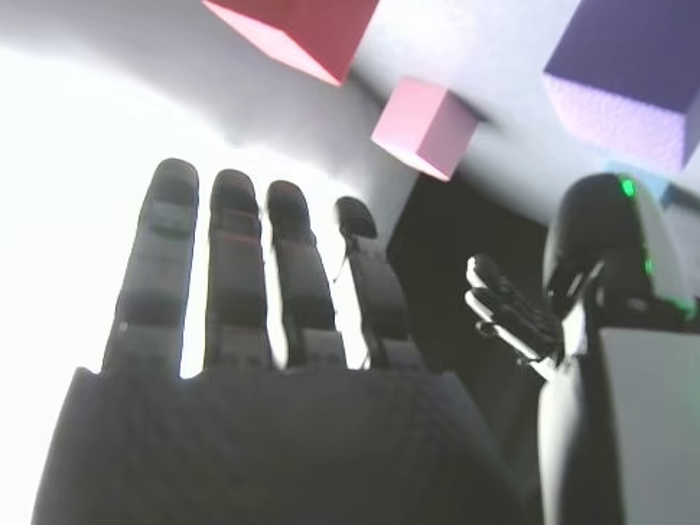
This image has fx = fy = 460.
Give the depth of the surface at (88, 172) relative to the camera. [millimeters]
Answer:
~383 millimeters
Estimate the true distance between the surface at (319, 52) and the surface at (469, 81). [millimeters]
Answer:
~141 millimeters
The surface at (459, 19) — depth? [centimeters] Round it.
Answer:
~26 centimeters
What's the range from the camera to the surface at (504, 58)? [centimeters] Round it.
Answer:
~28 centimeters
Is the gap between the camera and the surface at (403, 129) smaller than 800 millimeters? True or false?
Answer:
true
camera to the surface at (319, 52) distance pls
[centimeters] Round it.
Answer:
~26 centimeters
